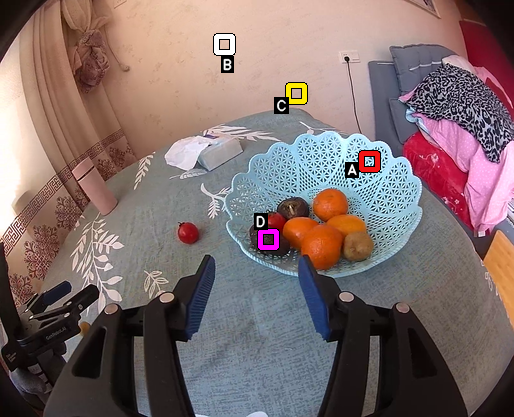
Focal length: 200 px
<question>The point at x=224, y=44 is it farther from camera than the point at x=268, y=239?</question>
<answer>Yes</answer>
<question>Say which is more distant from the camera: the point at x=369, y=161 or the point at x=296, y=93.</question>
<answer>The point at x=296, y=93</answer>
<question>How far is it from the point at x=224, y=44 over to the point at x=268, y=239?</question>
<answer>Around 116.7 cm</answer>
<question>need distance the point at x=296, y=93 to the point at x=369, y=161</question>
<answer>Around 106.5 cm</answer>
